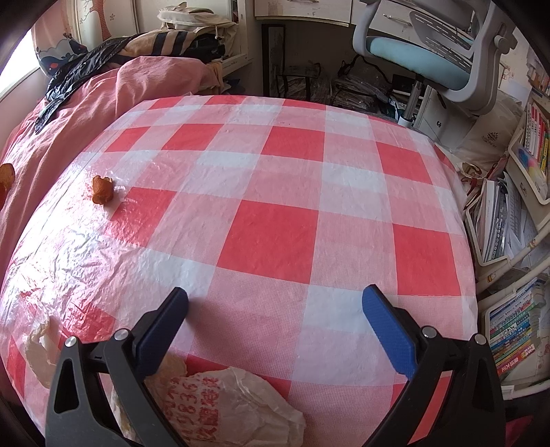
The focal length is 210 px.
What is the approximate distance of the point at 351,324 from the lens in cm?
10.1

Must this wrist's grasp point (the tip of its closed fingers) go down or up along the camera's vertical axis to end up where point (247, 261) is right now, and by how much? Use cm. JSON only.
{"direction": "up", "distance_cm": 1.9}

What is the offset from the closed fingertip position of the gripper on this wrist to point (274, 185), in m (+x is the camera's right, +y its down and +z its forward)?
(-0.001, -0.071, 0.029)

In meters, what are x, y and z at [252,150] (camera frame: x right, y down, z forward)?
(-0.020, -0.074, 0.184)

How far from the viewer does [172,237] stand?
0.437 feet

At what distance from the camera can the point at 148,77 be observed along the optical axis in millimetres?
307

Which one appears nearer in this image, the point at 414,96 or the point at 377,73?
the point at 414,96

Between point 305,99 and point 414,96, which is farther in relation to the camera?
point 305,99

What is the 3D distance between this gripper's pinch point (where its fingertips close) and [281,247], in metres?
0.027

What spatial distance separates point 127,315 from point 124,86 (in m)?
0.449

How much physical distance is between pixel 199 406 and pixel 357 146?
238 millimetres

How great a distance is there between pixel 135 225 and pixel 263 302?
0.377 ft

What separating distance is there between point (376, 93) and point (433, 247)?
1.251m

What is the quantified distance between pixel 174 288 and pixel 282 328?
0.062 metres

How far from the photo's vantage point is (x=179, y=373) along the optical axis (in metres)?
0.084

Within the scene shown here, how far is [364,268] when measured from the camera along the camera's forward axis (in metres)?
0.120

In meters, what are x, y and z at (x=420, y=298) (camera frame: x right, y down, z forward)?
(0.091, 0.042, 0.105)

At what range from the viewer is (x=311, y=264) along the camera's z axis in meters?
0.122

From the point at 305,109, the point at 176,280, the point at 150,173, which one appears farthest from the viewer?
the point at 305,109

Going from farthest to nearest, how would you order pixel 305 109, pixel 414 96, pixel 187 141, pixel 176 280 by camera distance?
1. pixel 414 96
2. pixel 305 109
3. pixel 187 141
4. pixel 176 280

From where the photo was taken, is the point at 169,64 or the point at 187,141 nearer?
the point at 187,141

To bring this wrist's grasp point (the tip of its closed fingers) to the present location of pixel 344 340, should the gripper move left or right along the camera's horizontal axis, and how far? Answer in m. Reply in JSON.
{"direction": "right", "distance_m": 0.036}

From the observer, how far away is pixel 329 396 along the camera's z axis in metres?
0.079

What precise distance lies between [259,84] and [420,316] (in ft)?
3.883

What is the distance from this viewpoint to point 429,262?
118 millimetres

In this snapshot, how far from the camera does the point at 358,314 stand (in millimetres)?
104

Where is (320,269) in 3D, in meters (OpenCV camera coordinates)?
(0.027, 0.022, 0.121)
